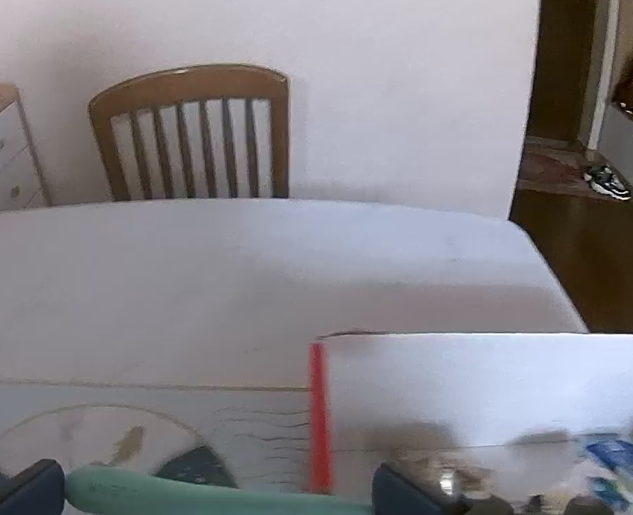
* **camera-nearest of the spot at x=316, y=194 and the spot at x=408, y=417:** the spot at x=408, y=417
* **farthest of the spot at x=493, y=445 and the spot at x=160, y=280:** the spot at x=160, y=280
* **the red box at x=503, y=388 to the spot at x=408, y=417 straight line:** 6.7 centimetres
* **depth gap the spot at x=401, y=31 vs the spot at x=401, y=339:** 81.6 centimetres
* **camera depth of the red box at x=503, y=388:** 30.8 centimetres
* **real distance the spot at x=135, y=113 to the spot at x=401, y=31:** 64.6 centimetres
